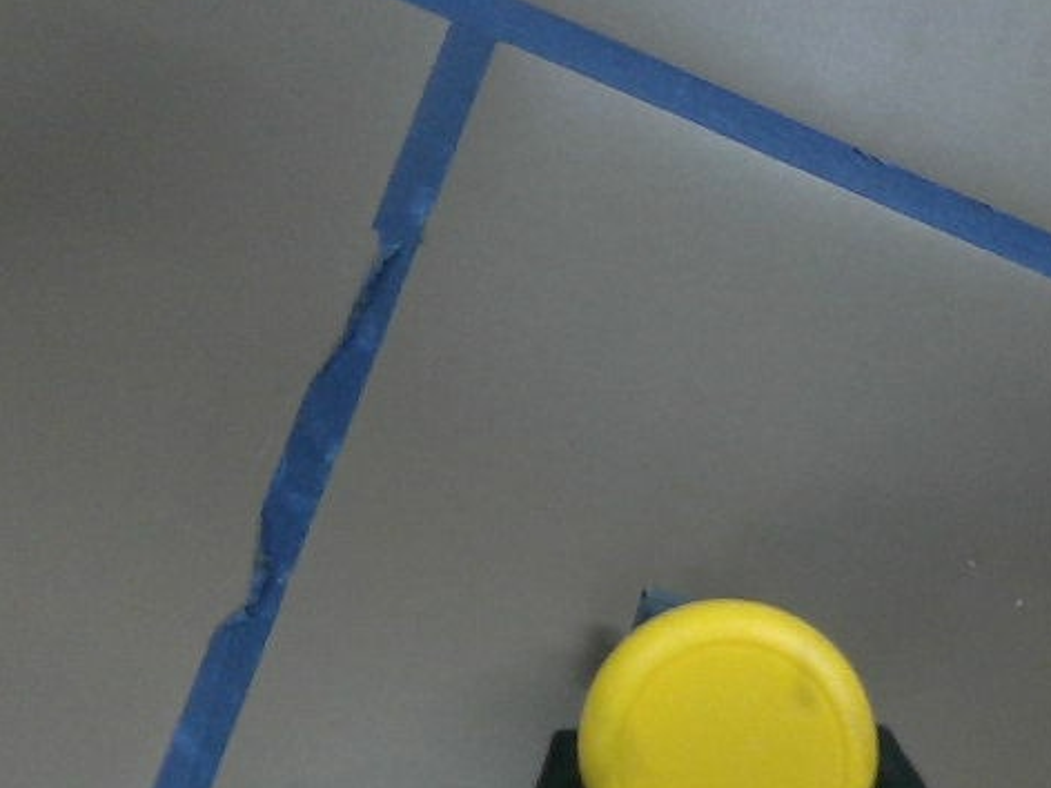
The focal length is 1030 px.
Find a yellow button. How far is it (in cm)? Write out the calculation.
Pixel: (729, 746)
Opposite edges: (580, 756), (876, 756)
Span in pixels = 876 − 580 = 296 px
Real span ≈ 4.1 cm
Depth = focal length × real span / span in pixels = 1030 × 4.1 / 296 = 14.3 cm
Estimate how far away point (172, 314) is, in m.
0.20
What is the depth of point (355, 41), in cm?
20.6
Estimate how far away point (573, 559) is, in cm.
21.3
